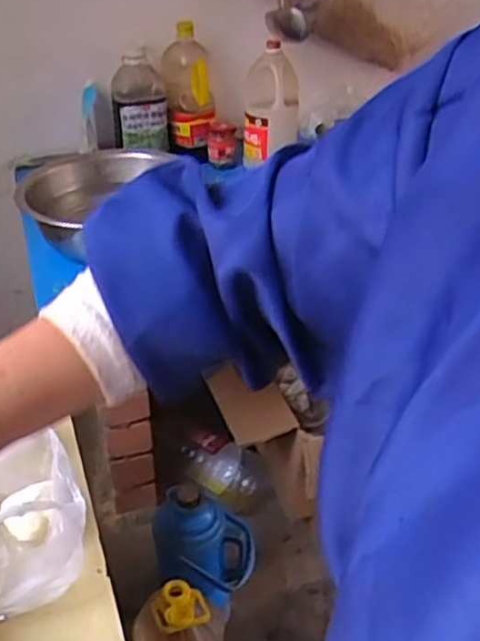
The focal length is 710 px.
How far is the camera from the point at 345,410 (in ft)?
1.194

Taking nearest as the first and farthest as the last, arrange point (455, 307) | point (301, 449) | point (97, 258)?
1. point (455, 307)
2. point (97, 258)
3. point (301, 449)

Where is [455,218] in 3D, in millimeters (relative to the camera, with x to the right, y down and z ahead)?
(82, -39, 277)

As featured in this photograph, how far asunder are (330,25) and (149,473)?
1.080 meters

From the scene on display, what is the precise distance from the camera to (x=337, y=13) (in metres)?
1.588

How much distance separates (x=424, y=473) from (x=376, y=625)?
0.061 meters

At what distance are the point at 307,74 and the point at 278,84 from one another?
0.201 metres

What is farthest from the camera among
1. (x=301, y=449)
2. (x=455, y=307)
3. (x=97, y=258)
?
(x=301, y=449)

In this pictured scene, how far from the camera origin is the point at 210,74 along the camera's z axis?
1.540m

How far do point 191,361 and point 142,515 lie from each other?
1317 millimetres

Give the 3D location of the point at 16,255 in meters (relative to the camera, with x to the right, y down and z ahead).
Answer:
(-0.556, -0.162, 1.739)

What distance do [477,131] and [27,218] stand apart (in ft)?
3.482

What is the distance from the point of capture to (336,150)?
0.367m

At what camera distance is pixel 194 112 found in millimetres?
1594

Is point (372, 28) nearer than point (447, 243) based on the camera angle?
No

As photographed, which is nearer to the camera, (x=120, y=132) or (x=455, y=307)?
(x=455, y=307)

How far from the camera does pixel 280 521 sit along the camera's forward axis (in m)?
1.729

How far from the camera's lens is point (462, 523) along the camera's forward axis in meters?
0.255

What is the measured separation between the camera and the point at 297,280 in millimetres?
389

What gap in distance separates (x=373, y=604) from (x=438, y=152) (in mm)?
181

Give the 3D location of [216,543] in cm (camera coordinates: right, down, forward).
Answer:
(-4.4, 41.4, 133.1)

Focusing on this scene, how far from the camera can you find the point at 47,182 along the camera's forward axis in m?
1.328
